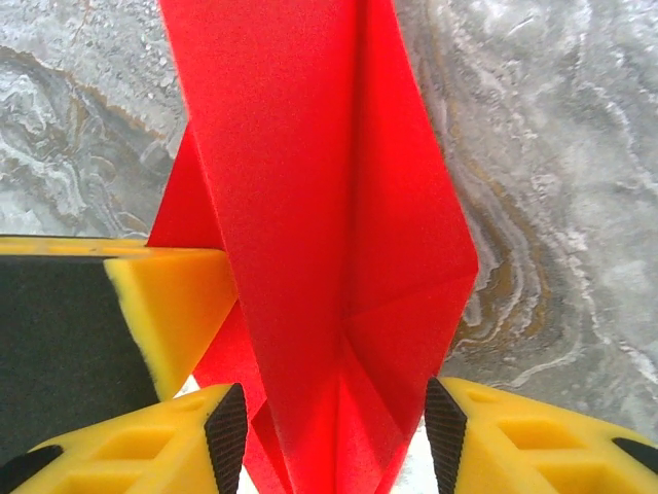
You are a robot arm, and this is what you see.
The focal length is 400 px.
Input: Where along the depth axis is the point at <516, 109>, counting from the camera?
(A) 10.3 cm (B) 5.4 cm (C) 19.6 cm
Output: A
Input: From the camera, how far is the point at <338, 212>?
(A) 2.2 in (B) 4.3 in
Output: B
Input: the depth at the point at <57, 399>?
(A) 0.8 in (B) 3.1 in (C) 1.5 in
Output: B
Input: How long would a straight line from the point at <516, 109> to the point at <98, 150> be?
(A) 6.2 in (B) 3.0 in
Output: A
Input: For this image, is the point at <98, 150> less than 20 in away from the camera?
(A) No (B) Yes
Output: B
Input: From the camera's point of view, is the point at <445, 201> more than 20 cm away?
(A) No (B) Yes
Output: A
